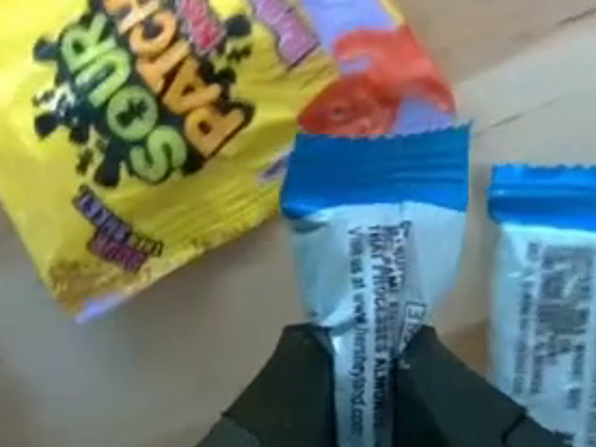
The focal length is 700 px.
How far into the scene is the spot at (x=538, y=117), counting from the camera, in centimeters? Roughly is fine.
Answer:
Somewhere near 13 cm.
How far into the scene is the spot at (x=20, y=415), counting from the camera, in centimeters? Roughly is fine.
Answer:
Somewhere near 15 cm.
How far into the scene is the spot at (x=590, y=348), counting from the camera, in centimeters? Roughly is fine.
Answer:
Somewhere near 12 cm.
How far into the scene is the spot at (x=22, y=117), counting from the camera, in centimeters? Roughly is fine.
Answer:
Somewhere near 12 cm.
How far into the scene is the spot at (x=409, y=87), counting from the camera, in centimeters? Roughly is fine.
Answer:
Somewhere near 13 cm.
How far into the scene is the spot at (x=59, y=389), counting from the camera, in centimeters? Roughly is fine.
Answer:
Somewhere near 14 cm.
